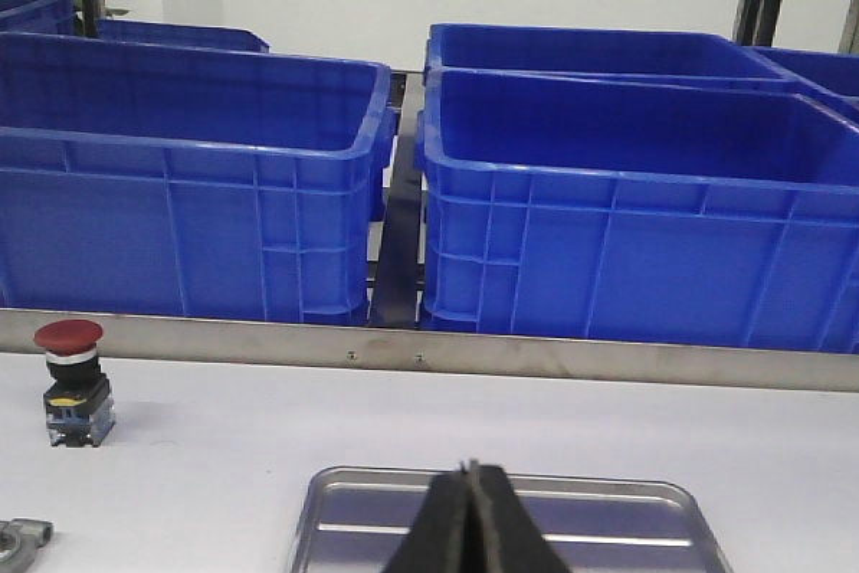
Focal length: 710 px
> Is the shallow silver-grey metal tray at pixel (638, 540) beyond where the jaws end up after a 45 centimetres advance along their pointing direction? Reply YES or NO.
NO
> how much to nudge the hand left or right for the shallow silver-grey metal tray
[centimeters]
10.2 centimetres to the right
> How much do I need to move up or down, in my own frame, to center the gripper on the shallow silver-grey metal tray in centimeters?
19.2 centimetres down
